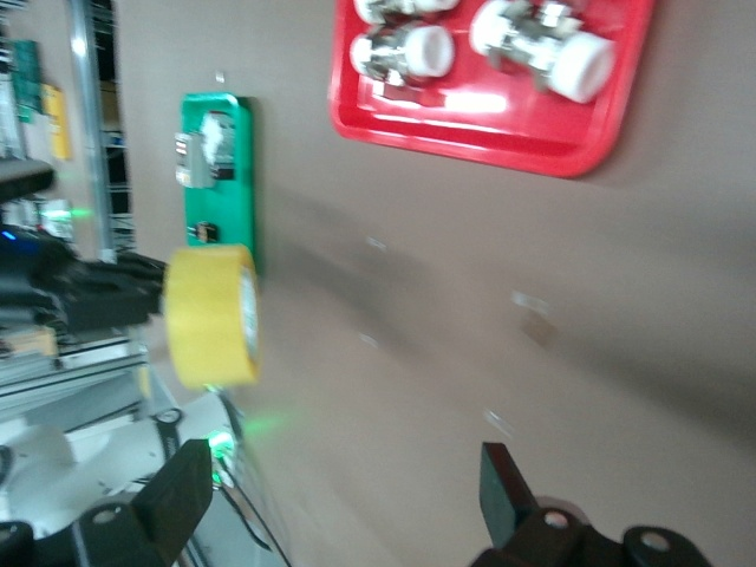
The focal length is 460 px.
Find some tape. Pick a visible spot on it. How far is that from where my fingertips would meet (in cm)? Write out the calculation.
Where the fingertips would meet: pixel (350, 451), depth ≈ 16.4 cm
Tape: pixel (210, 286), depth ≈ 38.5 cm
Forward = object depth - fingertip depth = 38.5 - 16.4 = 22.1 cm
Right of the fingertips ≈ -13.3 cm
Down from the fingertips ≈ -5.9 cm
Distance = sqrt(forward^2 + right^2 + down^2) = sqrt(22.1^2 + (-13.3)^2 + (-5.9)^2) = 26.5 cm
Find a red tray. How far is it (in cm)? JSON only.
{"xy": [484, 115], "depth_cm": 40.8}
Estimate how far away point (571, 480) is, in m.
0.40
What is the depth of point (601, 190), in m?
0.34
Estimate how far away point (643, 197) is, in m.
0.32
